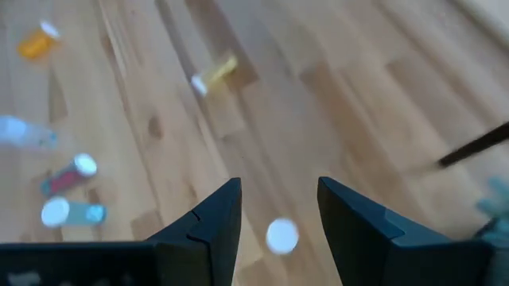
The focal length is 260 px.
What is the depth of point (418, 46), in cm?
30.6
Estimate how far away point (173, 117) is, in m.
0.34
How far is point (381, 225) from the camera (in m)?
0.07
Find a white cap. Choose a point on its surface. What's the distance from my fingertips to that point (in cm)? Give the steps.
Where the fingertips would meet: pixel (284, 187), depth ≈ 10.9 cm
White cap: pixel (57, 207), depth ≈ 26.2 cm
Forward = object depth - fingertip depth = 26.2 - 10.9 = 15.3 cm
Right of the fingertips ≈ -21.9 cm
Down from the fingertips ≈ 4.7 cm
Straight-line distance = √(forward² + right² + down²) = √(15.3² + (-21.9)² + 4.7²) = 27.1 cm
